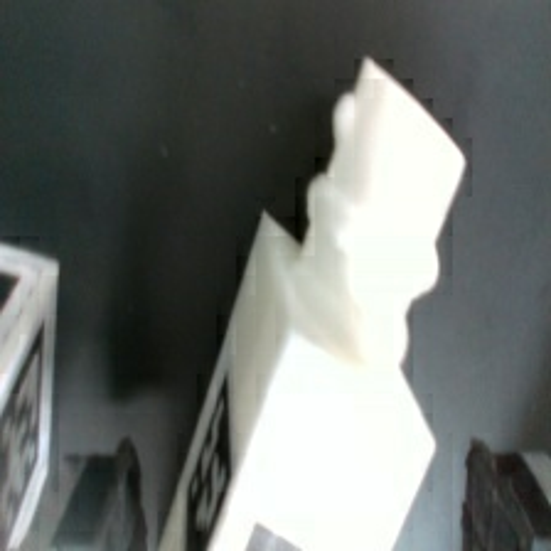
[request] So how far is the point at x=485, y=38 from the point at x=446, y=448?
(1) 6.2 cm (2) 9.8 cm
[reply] 1
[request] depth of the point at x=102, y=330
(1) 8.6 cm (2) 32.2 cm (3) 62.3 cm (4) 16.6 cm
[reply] 1
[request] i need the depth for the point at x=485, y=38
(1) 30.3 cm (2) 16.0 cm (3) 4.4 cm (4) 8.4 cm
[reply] 4
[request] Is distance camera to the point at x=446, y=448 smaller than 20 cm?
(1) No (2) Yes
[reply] 2
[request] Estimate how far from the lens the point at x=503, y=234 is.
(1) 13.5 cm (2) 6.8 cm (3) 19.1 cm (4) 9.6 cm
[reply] 4
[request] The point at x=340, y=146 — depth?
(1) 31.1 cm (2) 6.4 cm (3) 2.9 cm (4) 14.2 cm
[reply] 2
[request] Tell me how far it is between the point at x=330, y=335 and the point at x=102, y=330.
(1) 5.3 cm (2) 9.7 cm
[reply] 1
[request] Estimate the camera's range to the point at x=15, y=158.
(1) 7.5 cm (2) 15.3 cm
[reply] 1
